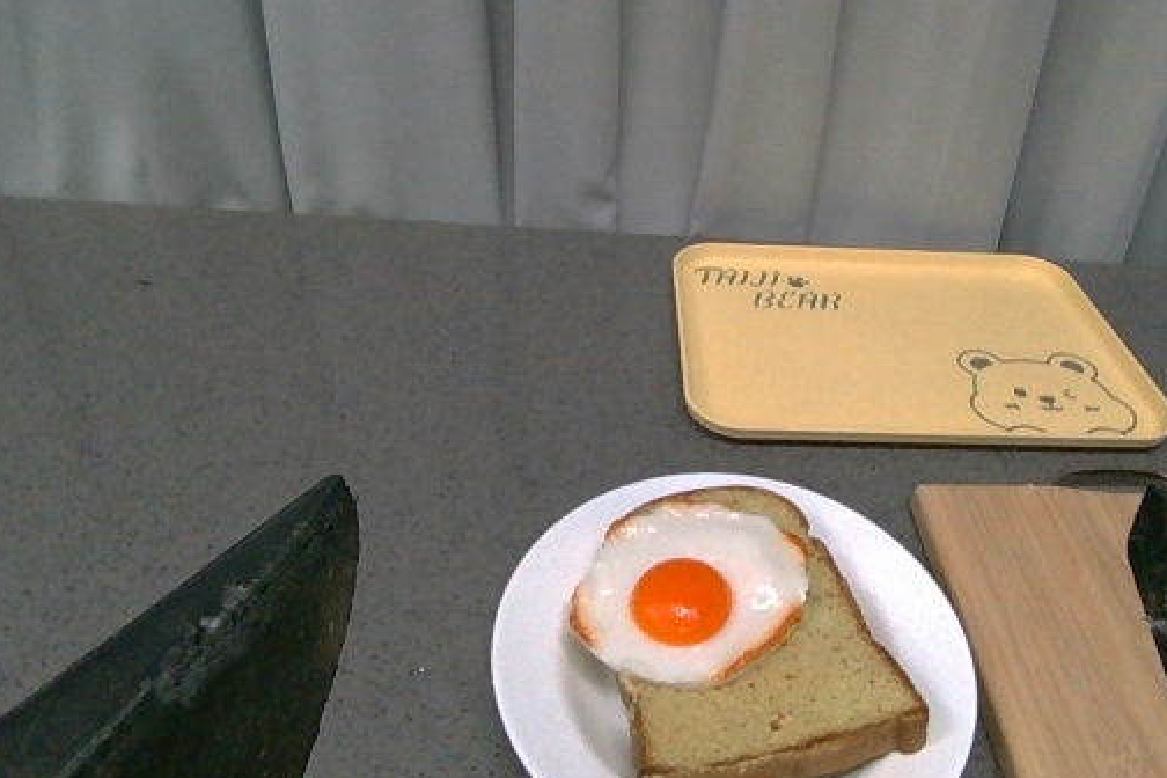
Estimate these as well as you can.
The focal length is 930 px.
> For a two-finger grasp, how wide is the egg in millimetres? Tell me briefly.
From the image, the width of the egg is estimated at 87 mm.
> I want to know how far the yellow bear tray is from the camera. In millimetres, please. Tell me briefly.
The yellow bear tray has a depth from the camera of 638 mm.
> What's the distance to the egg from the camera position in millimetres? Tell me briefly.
The egg is at a depth of 365 mm.
